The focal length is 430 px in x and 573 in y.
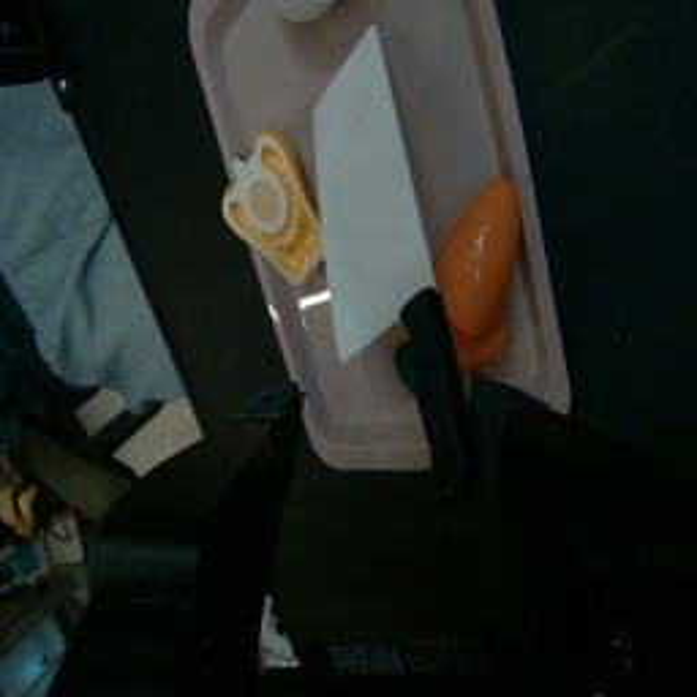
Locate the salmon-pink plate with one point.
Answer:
(505, 164)

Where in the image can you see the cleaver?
(368, 213)

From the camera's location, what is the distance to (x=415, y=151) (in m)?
0.205
